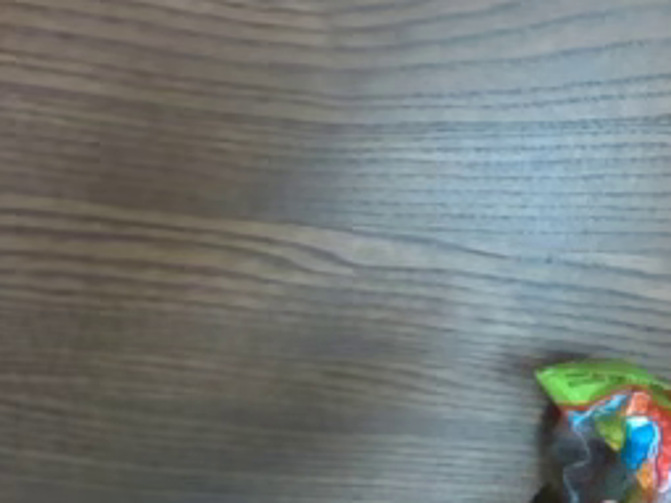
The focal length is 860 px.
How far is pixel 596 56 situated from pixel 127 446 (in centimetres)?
24.0

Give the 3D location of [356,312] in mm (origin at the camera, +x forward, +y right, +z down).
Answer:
(344, 10, 24)

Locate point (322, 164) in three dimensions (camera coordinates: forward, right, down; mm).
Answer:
(343, -3, -33)

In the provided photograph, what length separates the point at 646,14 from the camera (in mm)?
338

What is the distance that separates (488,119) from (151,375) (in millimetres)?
164

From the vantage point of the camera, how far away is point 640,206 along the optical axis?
340mm

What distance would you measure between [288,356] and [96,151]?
0.104 m

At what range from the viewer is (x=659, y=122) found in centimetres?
33.9

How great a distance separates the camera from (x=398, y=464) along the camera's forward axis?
0.345 m

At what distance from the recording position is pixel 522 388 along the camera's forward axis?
34.3 centimetres

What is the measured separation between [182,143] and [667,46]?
19.7 cm

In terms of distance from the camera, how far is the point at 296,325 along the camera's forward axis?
34.5 cm

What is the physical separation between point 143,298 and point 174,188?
4.3 cm

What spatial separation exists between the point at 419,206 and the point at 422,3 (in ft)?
0.261

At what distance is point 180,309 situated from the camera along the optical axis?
34.5cm

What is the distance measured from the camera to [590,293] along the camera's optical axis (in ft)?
1.121

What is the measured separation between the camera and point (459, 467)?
34.5 cm

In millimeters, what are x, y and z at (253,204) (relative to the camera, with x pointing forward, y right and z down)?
(344, -29, -18)
